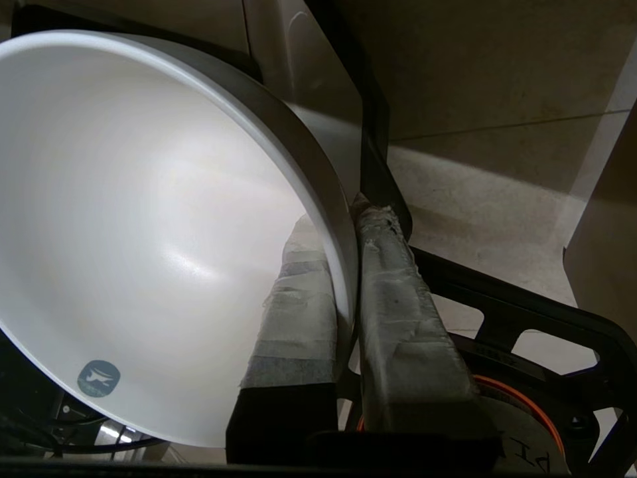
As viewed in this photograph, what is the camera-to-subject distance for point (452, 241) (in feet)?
2.18

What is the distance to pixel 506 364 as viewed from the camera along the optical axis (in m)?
0.20

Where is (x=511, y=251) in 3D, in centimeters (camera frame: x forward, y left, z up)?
(64.1, -28.8, -1.9)

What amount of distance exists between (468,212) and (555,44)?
0.24 meters

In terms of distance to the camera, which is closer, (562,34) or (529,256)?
(562,34)

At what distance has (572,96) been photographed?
0.53 metres

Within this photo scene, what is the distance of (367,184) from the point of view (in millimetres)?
416

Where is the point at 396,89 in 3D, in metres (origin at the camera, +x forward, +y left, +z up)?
(0.588, -0.106, 0.204)

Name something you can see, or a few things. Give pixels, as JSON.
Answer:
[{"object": "dish", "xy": [113, 218]}]

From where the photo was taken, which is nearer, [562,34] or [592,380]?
[592,380]

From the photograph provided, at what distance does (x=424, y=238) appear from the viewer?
2.219ft

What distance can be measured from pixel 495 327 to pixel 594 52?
46.1cm

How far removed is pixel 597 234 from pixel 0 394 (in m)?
0.84

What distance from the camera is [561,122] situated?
546 mm

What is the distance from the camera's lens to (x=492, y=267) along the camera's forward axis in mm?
665

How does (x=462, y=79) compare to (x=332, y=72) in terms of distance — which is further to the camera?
(x=462, y=79)

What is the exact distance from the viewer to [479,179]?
0.61m

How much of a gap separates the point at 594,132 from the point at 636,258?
0.686 ft
